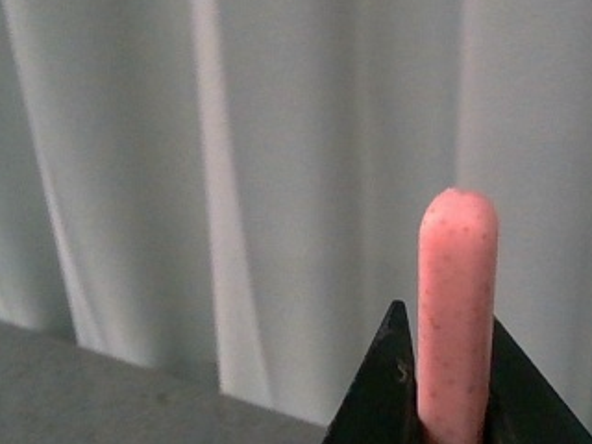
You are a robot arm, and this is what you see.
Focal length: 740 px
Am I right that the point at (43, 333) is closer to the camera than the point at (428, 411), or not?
No

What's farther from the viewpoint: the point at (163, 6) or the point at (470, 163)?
point at (163, 6)

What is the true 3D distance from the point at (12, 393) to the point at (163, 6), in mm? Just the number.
379

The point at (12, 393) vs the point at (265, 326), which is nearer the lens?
point at (265, 326)

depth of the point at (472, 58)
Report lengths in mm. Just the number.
375

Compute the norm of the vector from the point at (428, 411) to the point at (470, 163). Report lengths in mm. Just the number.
346

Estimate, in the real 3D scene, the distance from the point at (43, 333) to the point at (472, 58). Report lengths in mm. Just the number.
540

